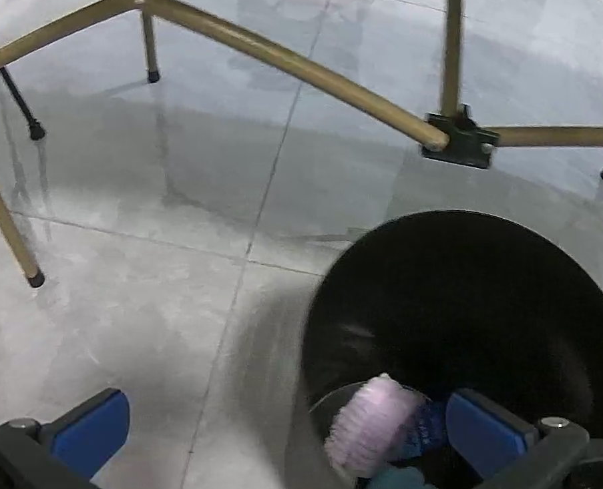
What's the distance to the blue wrapper at [429, 423] from the camera position? Use a full sentence.
In camera coordinates, the blue wrapper at [429, 423] has a depth of 17.4 inches.

What's the distance to the black round trash bin at [473, 293] from the camera position? Use a full sentence.
In camera coordinates, the black round trash bin at [473, 293] has a depth of 14.7 inches.

What's the distance to the surface at [431, 310] from the camera position? Use a full sentence.
In camera coordinates, the surface at [431, 310] has a depth of 15.9 inches.

What's the distance to the surface at [111, 314] from the camera position? Use a full sentence.
In camera coordinates, the surface at [111, 314] has a depth of 21.5 inches.

What's the distance to the surface at [451, 251] from the camera position? Use a full sentence.
In camera coordinates, the surface at [451, 251] has a depth of 13.5 inches.

